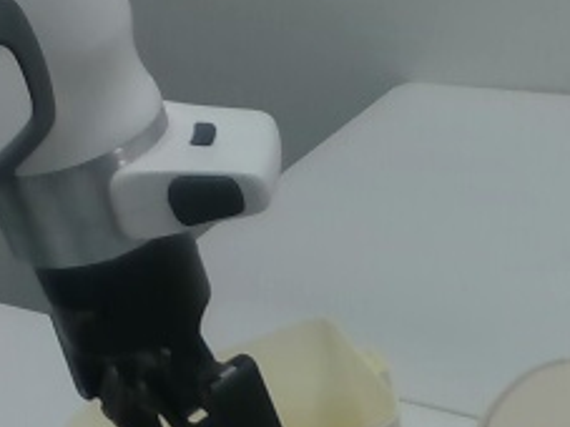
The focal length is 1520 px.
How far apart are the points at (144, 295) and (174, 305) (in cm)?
1.7
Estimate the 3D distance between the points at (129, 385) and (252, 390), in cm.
8.9
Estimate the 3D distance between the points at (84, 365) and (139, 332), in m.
0.108
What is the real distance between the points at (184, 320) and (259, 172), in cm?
8.9
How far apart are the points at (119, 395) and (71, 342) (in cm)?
6.2
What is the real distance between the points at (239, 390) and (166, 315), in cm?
4.8
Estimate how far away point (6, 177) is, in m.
0.648
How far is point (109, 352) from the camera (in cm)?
70.3
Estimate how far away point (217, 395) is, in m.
0.692
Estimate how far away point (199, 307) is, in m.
0.713
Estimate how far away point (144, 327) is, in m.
0.697
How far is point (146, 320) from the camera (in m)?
0.695
